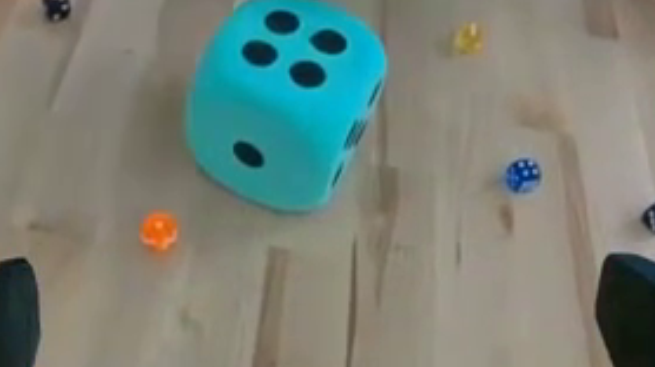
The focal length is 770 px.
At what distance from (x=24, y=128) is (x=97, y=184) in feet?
0.183

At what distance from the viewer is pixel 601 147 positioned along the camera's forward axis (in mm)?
475

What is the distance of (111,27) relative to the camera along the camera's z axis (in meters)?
0.463

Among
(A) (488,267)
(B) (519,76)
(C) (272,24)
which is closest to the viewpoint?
(C) (272,24)

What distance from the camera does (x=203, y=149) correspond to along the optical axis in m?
0.388

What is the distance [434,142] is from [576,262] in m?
0.101

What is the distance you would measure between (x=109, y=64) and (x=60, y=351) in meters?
0.180

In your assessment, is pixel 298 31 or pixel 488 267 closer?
pixel 298 31

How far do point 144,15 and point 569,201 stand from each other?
277 millimetres

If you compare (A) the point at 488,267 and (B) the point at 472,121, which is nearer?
(A) the point at 488,267

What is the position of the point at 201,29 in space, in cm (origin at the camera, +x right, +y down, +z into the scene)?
(-8.0, -9.6, 47.5)

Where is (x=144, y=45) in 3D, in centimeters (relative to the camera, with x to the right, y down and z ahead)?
(-11.1, -8.4, 45.8)

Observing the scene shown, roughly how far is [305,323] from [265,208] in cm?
6.8

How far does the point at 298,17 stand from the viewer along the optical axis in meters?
0.379

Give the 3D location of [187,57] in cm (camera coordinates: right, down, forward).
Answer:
(-8.5, -7.6, 45.8)

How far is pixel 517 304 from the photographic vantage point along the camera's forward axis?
1.306ft

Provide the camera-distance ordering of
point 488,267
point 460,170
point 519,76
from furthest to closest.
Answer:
point 519,76 > point 460,170 > point 488,267

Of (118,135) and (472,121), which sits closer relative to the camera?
(118,135)

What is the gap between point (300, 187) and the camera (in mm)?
381

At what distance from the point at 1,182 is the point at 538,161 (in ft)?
0.985

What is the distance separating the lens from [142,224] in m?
0.373

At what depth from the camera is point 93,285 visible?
36.0 cm

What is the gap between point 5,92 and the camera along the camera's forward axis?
16.46 inches
